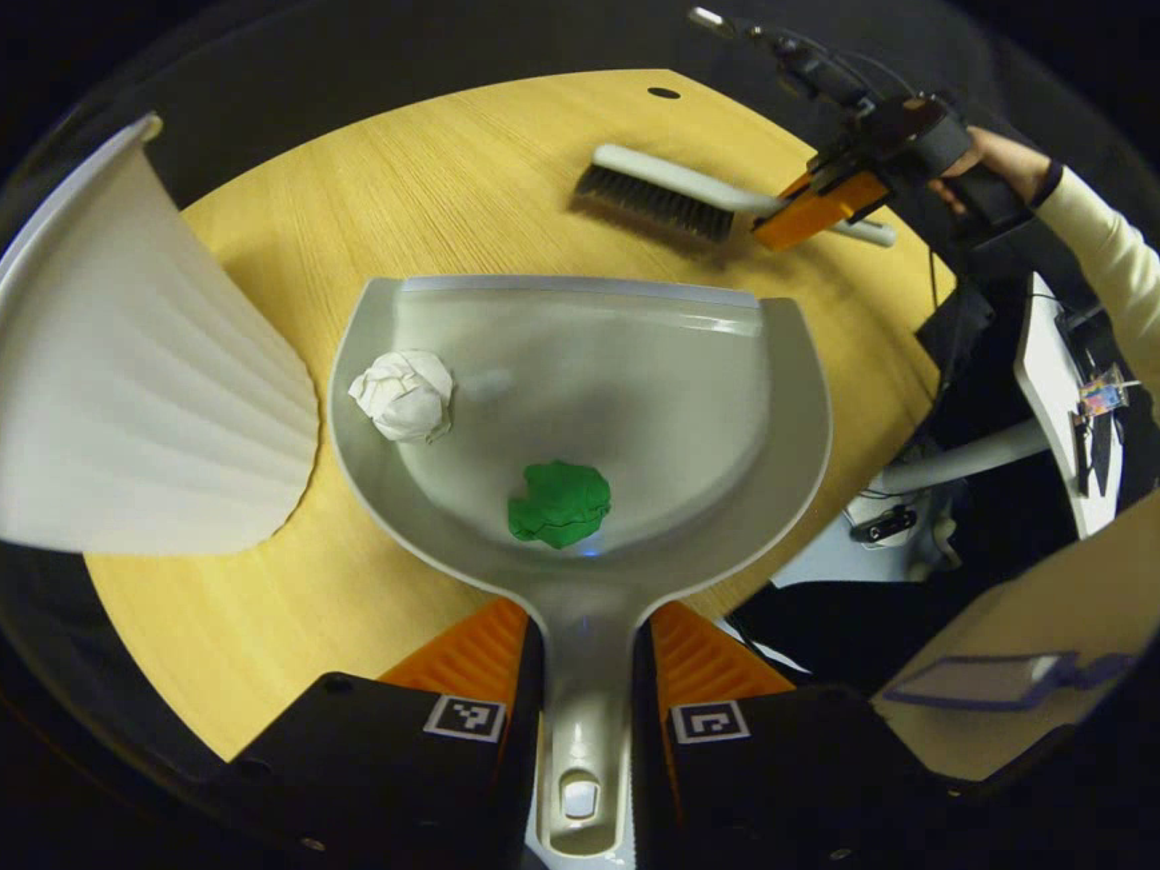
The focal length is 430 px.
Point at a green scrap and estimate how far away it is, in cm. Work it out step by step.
Pixel: (559, 503)
Edge pixels: (513, 497), (610, 513)
Size in pixels = √((610 - 513)² + (513 - 497)²) = 98 px
Real size ≈ 3.6 cm
Depth = focal length · real size / size in pixels = 430 · 3.6 / 98 = 15.8 cm
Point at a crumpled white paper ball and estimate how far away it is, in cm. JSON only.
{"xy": [406, 394], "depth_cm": 14.5}
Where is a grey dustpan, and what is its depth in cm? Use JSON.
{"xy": [664, 372], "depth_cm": 16.9}
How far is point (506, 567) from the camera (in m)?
0.137
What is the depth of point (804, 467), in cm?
13.7
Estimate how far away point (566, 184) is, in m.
0.296
